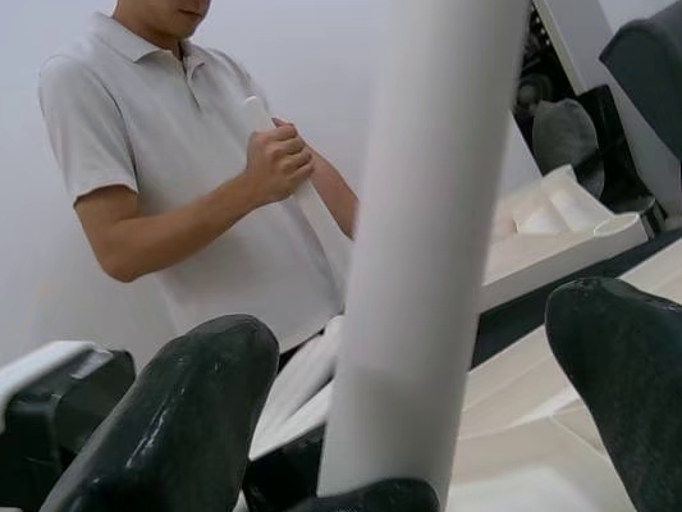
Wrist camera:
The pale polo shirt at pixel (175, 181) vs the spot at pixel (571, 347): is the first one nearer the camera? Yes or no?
no
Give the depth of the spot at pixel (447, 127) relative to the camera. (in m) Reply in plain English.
The spot at pixel (447, 127) sits 0.093m from the camera.
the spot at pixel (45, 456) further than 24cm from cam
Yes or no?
no
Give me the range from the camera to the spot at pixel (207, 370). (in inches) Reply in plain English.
From the viewpoint of this photo, the spot at pixel (207, 370) is 3.0in away.
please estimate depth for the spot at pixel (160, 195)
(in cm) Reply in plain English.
The spot at pixel (160, 195) appears at a camera distance of 88.5cm.
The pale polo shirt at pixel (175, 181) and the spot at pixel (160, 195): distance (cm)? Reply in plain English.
The distance from the pale polo shirt at pixel (175, 181) to the spot at pixel (160, 195) is 3.4cm.
